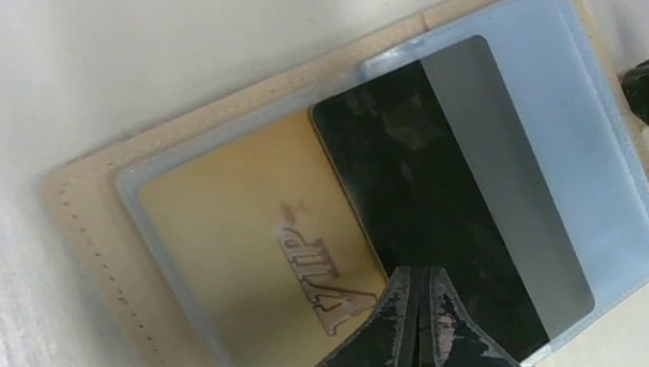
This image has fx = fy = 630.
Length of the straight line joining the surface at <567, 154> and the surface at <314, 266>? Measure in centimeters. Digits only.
8.0

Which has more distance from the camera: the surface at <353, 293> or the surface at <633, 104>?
surface at <633, 104>

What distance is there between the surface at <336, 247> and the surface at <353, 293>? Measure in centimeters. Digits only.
1.2

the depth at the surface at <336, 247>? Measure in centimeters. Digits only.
15.5

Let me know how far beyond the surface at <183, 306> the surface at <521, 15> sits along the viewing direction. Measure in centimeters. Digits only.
2.7

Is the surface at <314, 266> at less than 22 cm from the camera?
Yes

